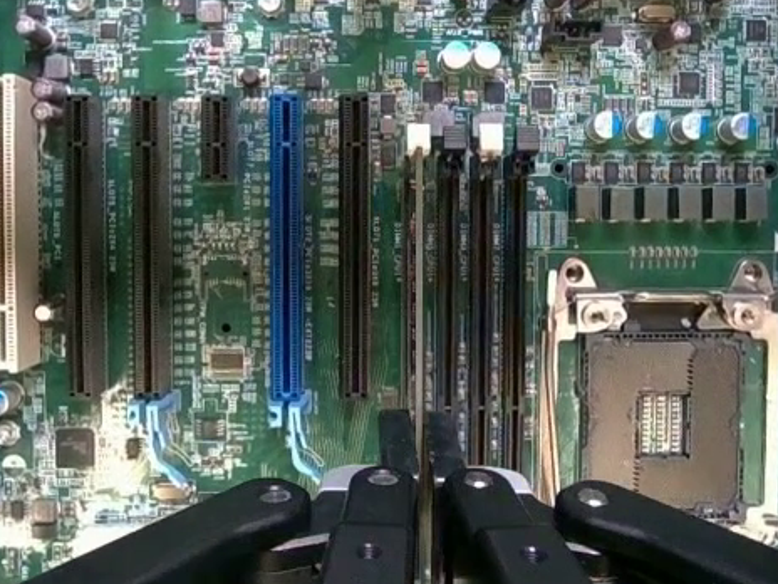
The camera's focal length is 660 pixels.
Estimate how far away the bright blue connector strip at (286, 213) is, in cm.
19.2
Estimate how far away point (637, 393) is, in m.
0.203
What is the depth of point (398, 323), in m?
0.202
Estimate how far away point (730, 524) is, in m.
0.204
